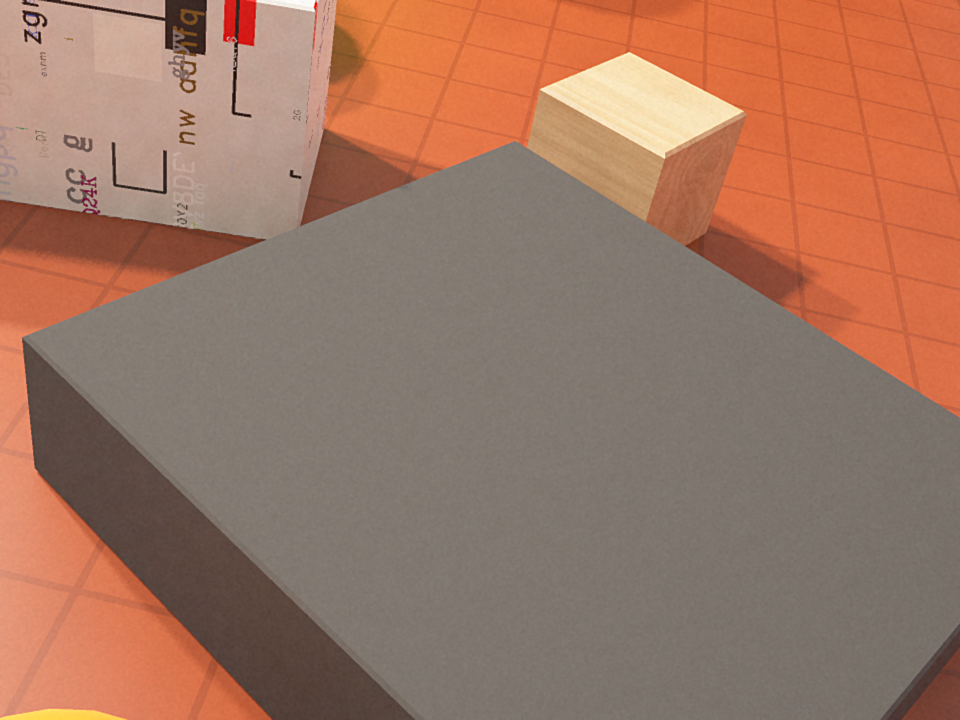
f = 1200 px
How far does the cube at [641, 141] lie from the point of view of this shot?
34.3 centimeters
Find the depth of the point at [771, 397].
27.3 centimeters
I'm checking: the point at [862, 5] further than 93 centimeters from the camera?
no
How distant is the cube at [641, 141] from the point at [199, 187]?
12.7 centimeters
